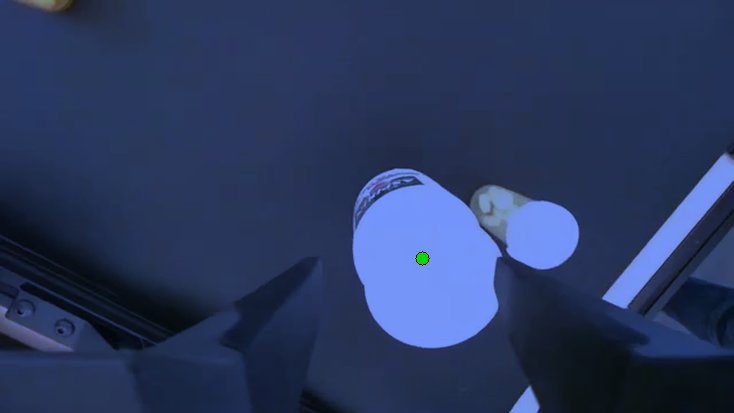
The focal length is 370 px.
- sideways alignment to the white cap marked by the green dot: Right 6 millimeters
